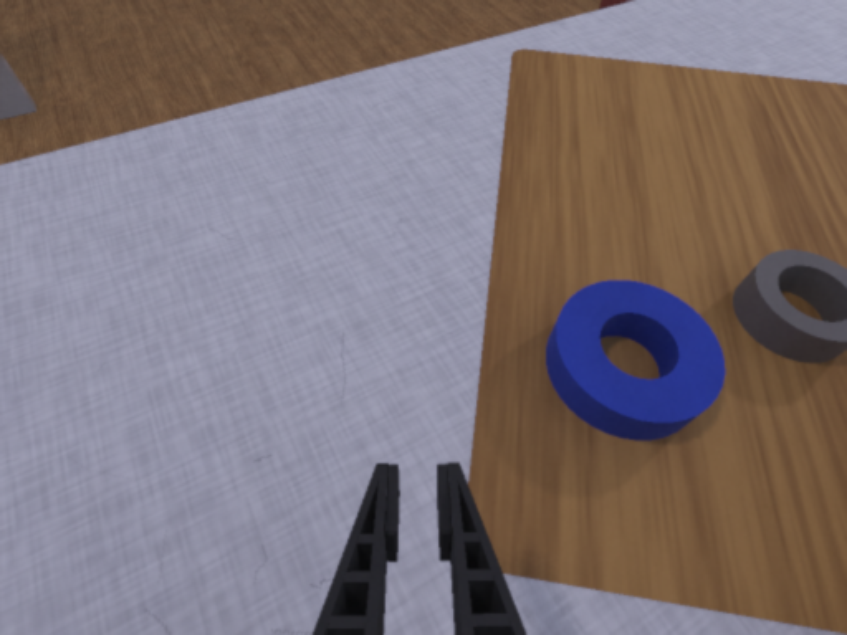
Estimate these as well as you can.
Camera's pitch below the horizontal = 56 deg
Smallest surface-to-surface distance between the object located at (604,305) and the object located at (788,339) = 32 millimeters
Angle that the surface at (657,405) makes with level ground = 0 deg
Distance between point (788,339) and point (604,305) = 83 millimeters
